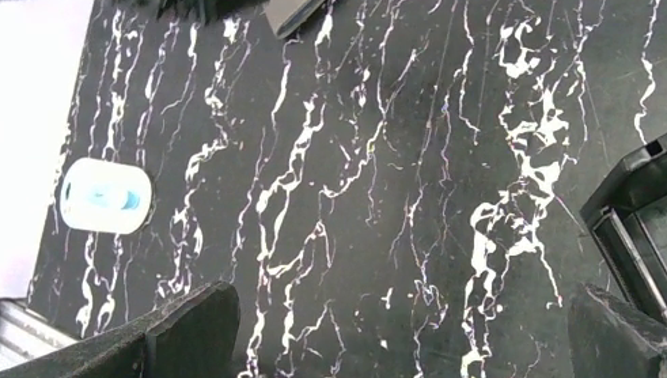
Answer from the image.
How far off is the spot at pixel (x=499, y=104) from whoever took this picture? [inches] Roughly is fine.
16 in
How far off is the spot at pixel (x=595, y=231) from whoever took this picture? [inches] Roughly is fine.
13 in
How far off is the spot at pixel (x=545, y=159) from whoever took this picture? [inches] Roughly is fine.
15 in
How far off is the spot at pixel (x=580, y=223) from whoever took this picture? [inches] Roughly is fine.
14 in
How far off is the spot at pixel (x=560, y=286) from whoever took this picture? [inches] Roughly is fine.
14 in
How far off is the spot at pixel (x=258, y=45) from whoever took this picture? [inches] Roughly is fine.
23 in
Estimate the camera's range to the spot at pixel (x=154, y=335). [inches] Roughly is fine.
4 in
